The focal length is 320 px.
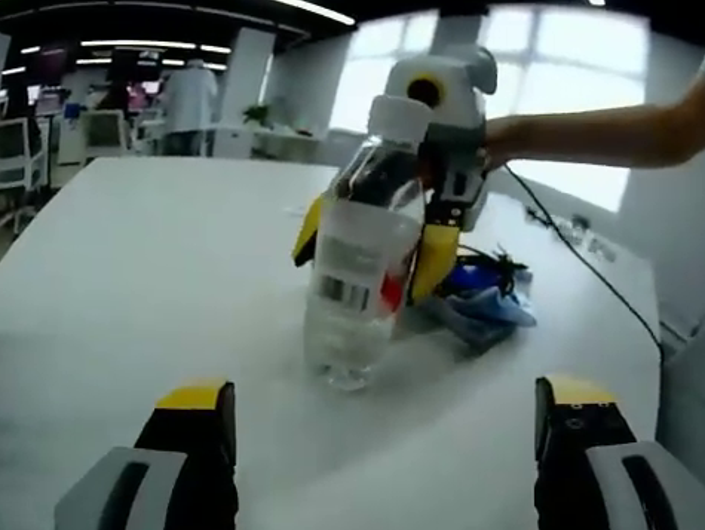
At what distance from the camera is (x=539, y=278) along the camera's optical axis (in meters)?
0.480

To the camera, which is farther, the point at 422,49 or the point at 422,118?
the point at 422,49

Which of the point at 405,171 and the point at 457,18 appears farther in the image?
the point at 457,18

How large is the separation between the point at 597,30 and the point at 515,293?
9.910 feet

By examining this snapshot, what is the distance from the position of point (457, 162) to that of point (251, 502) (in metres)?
0.239

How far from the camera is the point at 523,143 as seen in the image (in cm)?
27.4

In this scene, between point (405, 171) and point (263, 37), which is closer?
point (405, 171)

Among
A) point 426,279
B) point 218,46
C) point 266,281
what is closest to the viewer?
point 426,279

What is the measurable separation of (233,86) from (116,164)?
5.046m

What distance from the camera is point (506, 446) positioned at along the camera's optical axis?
162 millimetres

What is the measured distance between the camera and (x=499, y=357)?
257 millimetres

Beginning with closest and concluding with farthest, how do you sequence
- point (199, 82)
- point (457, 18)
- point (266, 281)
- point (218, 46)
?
point (266, 281), point (199, 82), point (457, 18), point (218, 46)

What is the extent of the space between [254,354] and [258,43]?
603.8cm

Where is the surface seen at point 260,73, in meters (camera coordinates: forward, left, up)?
(4.689, 1.707, 3.368)

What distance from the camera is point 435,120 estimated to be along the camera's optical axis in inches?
7.96

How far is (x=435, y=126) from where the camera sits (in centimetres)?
20.7

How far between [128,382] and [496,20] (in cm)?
368.2

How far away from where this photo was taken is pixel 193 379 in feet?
0.561

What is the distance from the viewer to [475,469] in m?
0.145

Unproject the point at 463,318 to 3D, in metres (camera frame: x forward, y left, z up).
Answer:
(0.280, -0.104, -0.051)

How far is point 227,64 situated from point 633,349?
6118 millimetres

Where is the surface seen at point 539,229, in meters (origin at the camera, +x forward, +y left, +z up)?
(0.975, -0.664, 0.122)

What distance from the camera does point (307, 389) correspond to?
190mm
